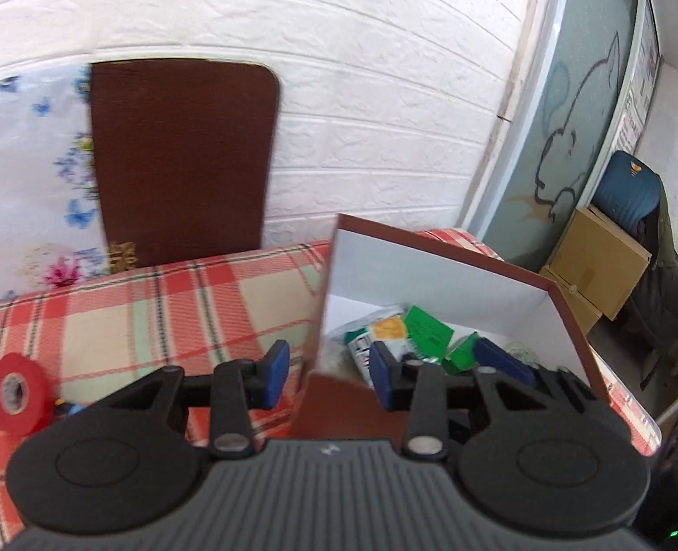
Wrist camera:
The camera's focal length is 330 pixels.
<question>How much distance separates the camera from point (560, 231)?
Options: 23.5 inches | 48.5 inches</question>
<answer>48.5 inches</answer>
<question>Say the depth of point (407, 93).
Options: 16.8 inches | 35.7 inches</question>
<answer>16.8 inches</answer>
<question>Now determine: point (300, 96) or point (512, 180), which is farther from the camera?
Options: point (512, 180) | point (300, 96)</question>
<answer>point (512, 180)</answer>
